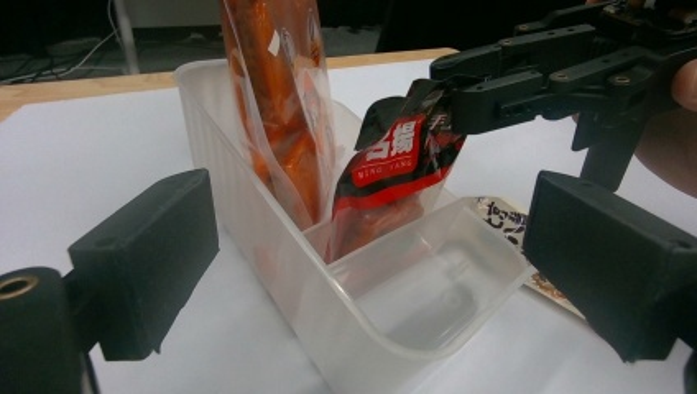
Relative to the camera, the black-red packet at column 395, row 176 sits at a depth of 7.1 inches.
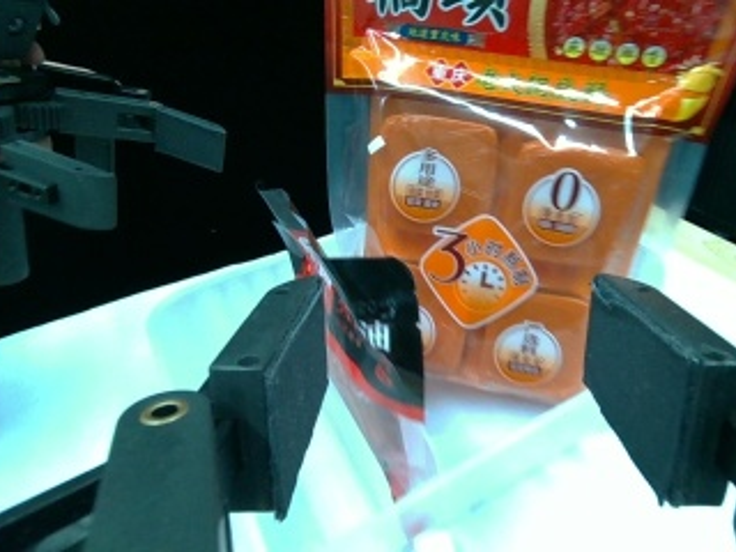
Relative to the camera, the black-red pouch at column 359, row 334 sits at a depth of 7.2 inches.
